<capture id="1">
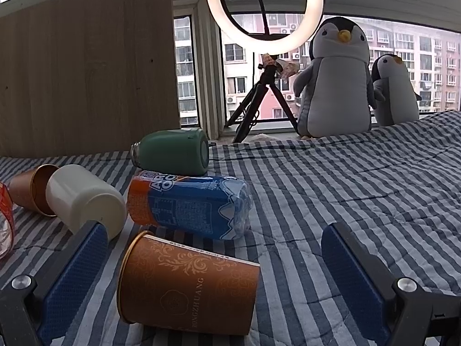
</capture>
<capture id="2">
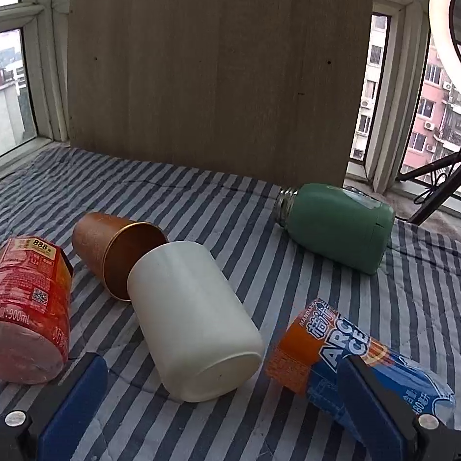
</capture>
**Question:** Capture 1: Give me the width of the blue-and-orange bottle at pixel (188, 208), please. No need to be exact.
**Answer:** 2 in or so.

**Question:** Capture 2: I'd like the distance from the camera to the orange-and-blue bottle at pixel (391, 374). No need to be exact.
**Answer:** About 6 in.

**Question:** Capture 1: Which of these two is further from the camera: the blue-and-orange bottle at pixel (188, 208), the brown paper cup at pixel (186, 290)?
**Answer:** The blue-and-orange bottle is the more distant one.

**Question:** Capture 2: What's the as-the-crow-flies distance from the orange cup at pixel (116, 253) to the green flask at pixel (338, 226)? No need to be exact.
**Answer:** Around 8 in.

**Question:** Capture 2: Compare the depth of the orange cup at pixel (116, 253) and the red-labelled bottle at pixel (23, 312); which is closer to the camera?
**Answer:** That's the red-labelled bottle.

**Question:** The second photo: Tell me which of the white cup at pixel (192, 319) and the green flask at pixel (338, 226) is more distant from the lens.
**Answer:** The green flask is the farther one.

